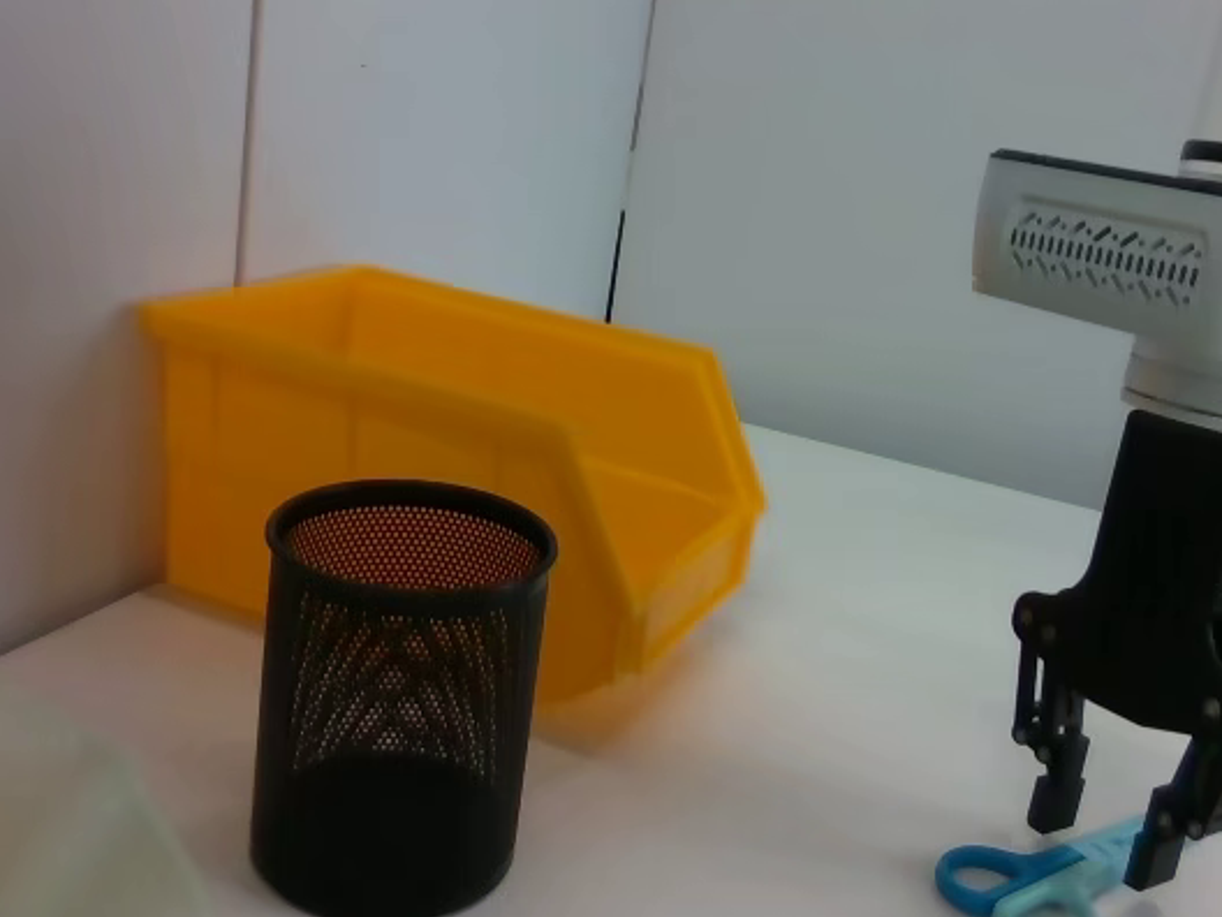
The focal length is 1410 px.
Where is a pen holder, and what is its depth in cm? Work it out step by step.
Position in the image: (415, 612)
Edge pixels: (263, 696), (531, 709)
Span in the image = √((531 - 263)² + (709 - 696)²) = 268 px
Real span ≈ 7.5 cm
Depth = focal length × real span / span in the image = 1410 × 7.5 / 268 = 39.5 cm
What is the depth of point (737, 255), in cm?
94.8
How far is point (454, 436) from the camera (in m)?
0.494
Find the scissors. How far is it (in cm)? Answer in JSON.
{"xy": [1063, 878], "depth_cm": 45.7}
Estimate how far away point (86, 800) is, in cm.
36.0
